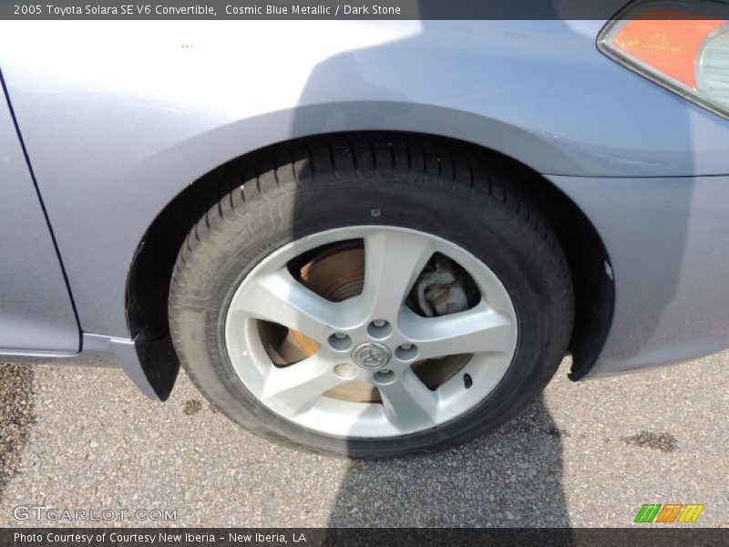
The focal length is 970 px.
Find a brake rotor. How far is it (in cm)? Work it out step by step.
Position in the image: (342, 286)
Opposite edges: (309, 261), (431, 388)
Size in pixels = √((431 − 309)² + (388 − 261)²) = 176 px
Real size ≈ 29.2 cm
Depth = focal length × real size / size in pixels = 970 × 29.2 / 176 = 160.9 cm
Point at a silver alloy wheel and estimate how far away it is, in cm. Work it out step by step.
Position in the image: (361, 344)
Opposite edges: (227, 338), (517, 335)
Size in pixels = √((517 − 227)² + (338 − 335)²) = 290 px
Real size ≈ 46.6 cm
Depth = focal length × real size / size in pixels = 970 × 46.6 / 290 = 155.9 cm
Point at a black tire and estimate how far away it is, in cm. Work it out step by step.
Position in the image: (350, 200)
Opposite edges: (178, 263), (566, 265)
Size in pixels = √((566 − 178)² + (265 − 263)²) = 388 px
Real size ≈ 57.7 cm
Depth = focal length × real size / size in pixels = 970 × 57.7 / 388 = 144.2 cm
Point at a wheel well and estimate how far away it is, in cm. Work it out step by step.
Position in the image: (207, 193)
Opposite edges: (134, 259), (608, 259)
Size in pixels = 608 − 134 = 474 px
Real size ≈ 75.9 cm
Depth = focal length × real size / size in pixels = 970 × 75.9 / 474 = 155.3 cm
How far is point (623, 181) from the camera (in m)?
1.384
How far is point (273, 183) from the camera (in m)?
1.414
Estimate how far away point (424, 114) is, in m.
1.333
